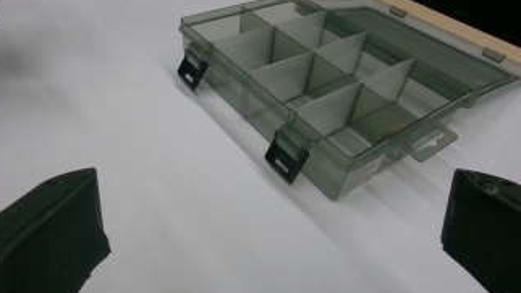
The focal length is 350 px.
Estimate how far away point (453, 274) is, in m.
0.192
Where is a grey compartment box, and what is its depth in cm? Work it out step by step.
Position in the image: (348, 80)
Endpoints: (182, 24), (448, 142)
Apparent size = sqrt((448 - 182)^2 + (142 - 24)^2) = 291 px
Physical size ≈ 21.6 cm
Distance = focal length * physical size / apparent size = 350 * 21.6 / 291 = 26.0 cm
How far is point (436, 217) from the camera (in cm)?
21.8
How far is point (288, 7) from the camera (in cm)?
35.3
